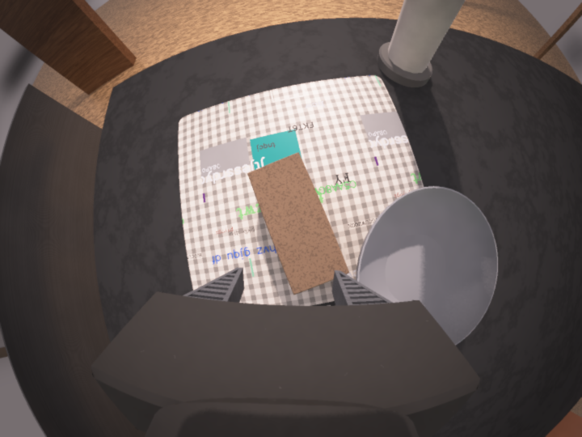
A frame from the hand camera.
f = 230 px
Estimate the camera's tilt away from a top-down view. ~9 deg
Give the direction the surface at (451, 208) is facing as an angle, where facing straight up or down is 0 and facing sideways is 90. ~56 deg
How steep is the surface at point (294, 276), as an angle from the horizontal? ~0 deg
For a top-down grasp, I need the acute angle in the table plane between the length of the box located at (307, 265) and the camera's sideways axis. ~68 deg
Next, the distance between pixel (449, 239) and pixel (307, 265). ~181 millimetres
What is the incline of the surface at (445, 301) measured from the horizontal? ~32 deg
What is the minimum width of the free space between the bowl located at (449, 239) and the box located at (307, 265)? ~7 millimetres
